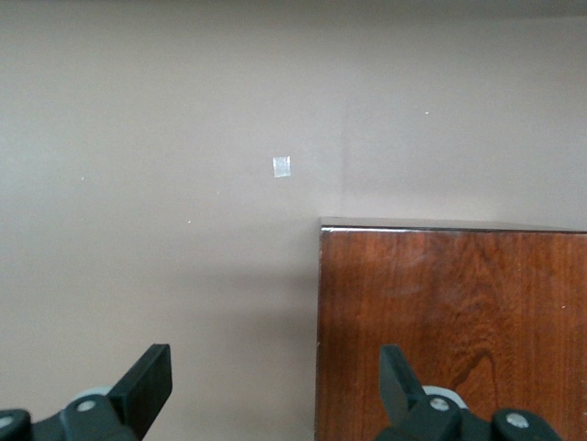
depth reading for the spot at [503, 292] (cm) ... 32.6
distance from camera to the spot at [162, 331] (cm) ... 55.9
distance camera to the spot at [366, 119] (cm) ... 52.4
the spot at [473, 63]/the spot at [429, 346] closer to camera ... spot at [429, 346]
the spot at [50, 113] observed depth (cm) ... 54.7
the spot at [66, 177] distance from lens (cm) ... 55.2
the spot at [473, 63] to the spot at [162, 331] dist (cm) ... 61.8
